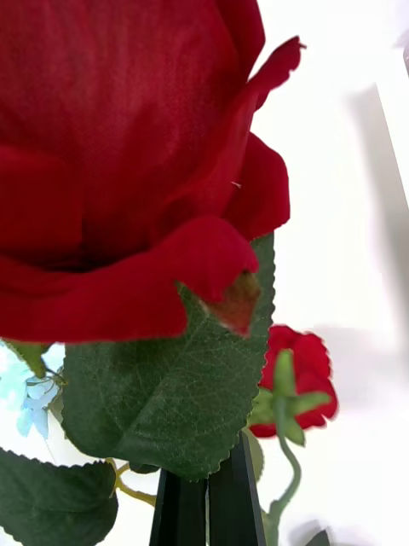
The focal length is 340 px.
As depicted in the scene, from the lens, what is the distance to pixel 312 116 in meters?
0.302

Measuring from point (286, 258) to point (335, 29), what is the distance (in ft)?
0.663

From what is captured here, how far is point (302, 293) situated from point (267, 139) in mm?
155

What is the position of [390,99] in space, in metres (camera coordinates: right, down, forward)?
(0.150, -0.138, 0.261)

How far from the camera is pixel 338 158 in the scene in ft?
1.002

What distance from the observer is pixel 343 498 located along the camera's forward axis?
0.384 meters

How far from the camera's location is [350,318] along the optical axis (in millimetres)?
336

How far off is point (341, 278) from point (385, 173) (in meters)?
0.103

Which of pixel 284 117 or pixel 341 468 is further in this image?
pixel 341 468

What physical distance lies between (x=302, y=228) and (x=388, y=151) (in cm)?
9.9

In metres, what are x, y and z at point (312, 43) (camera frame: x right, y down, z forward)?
(0.098, -0.201, 0.289)

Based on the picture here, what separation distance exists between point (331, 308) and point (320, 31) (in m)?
0.251

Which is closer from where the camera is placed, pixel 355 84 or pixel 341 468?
pixel 355 84

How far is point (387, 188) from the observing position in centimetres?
30.2

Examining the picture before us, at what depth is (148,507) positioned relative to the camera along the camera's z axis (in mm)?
453

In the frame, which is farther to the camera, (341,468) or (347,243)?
(341,468)

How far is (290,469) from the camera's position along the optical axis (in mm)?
390

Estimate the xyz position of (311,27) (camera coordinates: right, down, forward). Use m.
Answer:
(0.096, -0.213, 0.287)

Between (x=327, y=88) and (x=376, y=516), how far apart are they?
0.459 meters

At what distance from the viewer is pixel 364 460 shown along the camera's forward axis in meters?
0.367

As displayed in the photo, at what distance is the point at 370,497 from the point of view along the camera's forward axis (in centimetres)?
37.6
